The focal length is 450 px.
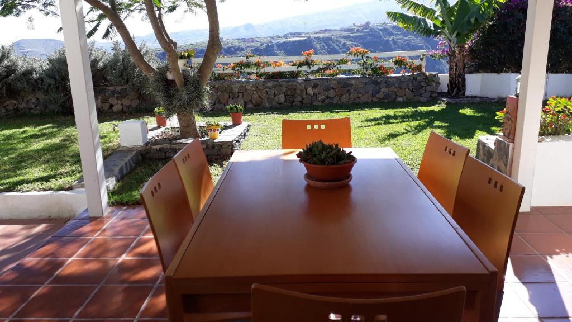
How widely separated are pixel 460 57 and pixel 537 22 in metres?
7.35

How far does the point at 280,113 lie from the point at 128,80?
149 inches

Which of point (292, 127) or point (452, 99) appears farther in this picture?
point (452, 99)

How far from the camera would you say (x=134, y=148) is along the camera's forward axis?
20.3 feet

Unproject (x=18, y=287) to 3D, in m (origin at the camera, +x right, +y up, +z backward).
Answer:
(-1.63, -0.76, -2.75)

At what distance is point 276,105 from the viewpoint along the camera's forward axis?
10.7 metres

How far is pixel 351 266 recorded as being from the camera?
127cm

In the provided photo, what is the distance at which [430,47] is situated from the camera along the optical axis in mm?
31969

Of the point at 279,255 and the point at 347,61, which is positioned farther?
the point at 347,61

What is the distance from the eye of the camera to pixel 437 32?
1009 cm

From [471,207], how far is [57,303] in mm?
2234

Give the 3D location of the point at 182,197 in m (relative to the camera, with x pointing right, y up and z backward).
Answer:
(-0.48, -0.17, -2.10)

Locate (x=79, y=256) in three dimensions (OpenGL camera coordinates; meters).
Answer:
(-1.43, -0.66, -3.14)

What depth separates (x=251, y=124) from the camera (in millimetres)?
8250

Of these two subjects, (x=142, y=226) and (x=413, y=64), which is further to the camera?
(x=413, y=64)

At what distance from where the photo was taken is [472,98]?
33.3 ft

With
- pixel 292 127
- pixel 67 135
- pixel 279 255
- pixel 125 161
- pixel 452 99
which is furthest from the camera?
pixel 452 99

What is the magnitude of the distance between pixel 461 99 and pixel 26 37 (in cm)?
1020

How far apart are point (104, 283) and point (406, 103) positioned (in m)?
8.69

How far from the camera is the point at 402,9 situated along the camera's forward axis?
10.3 m

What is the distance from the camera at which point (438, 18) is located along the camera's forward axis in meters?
10.1

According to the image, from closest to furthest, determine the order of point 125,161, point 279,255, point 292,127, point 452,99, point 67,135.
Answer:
point 279,255 < point 292,127 < point 125,161 < point 67,135 < point 452,99

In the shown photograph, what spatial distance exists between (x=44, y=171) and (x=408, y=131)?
201 inches
